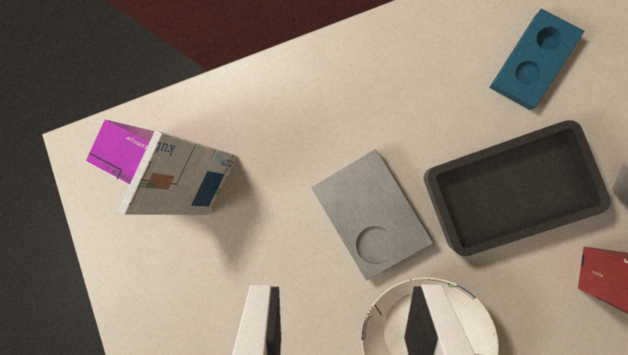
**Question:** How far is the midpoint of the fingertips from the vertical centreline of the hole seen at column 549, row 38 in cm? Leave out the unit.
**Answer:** 25

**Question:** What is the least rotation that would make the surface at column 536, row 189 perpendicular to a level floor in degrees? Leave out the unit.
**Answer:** 90

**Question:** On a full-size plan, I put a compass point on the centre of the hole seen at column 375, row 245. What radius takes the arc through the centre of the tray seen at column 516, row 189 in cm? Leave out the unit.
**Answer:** 14

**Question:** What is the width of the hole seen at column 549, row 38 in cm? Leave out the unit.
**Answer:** 2

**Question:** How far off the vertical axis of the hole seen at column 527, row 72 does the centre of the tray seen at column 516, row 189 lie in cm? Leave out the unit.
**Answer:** 12

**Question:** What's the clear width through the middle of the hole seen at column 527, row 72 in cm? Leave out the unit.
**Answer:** 2

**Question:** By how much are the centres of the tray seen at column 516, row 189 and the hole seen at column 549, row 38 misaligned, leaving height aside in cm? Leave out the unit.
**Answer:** 15

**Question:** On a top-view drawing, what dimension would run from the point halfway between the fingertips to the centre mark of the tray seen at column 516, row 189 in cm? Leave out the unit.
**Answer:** 15

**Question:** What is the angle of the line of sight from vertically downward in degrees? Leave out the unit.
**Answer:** 8

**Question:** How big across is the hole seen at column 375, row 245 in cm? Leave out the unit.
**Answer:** 4

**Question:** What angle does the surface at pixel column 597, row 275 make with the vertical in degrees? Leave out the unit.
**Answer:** 0

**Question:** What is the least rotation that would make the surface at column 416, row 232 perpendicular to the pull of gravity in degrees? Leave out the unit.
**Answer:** 0

